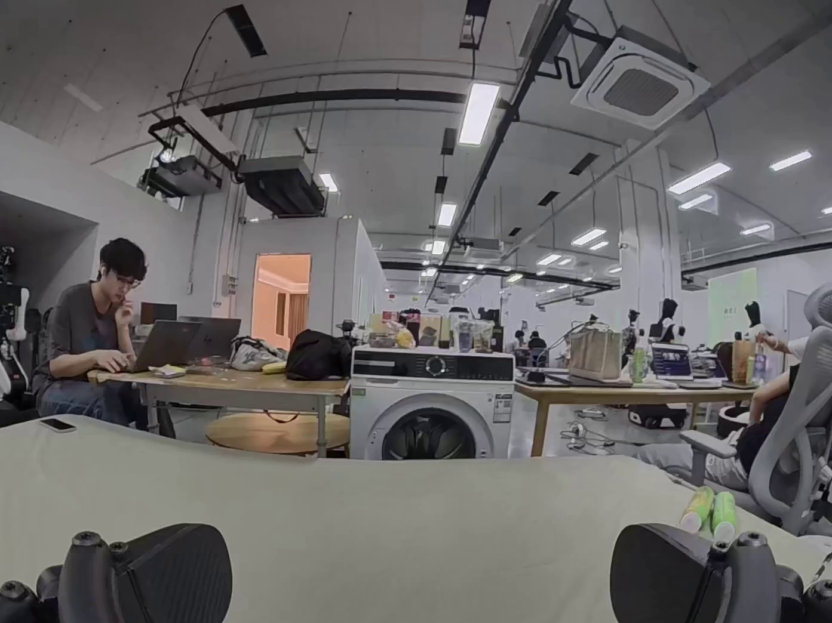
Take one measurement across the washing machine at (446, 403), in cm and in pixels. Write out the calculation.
True size: about 57.6 cm
Edge pixels: (350, 403), (511, 404)
Size in pixels = sqrt((511 - 350)^2 + (404 - 403)^2) = 161 px
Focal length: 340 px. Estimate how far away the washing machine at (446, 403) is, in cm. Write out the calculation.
Distance from the camera = focal length * true size / size in pixels = 340 * 57.6 / 161 = 121.6 cm
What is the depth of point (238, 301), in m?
5.76
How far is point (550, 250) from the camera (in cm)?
769.8
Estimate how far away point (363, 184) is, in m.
7.26
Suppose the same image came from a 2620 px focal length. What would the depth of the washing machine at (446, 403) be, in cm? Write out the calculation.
Distance from the camera = focal length * true size / size in pixels = 2620 * 57.6 / 161 = 937.3 cm
